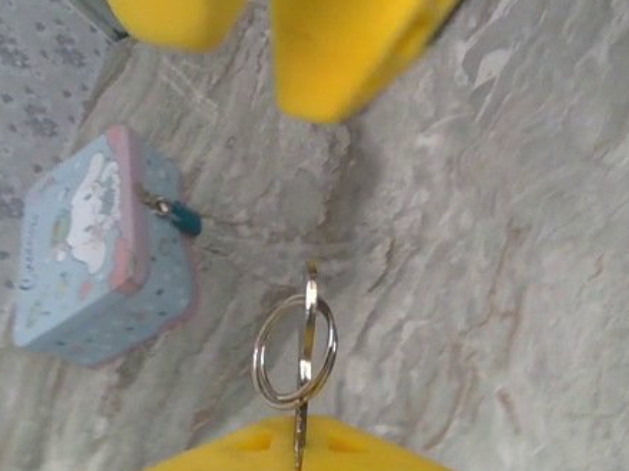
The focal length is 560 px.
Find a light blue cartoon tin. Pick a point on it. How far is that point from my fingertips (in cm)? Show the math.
Where the fingertips would meet: pixel (297, 449), depth ~ 9.3 cm
Light blue cartoon tin: pixel (89, 245), depth ~ 43.3 cm
Ahead = object depth - fingertip depth = 43.3 - 9.3 = 34.0 cm
Right of the fingertips ~ -15.5 cm
Down from the fingertips ~ -3.0 cm
Total distance = sqrt(ahead**2 + right**2 + down**2) = sqrt(34.0**2 + (-15.5)**2 + (-3.0)**2) = 37.5 cm
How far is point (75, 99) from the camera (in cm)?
74.0
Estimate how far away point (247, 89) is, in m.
0.54
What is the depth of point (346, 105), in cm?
12.3
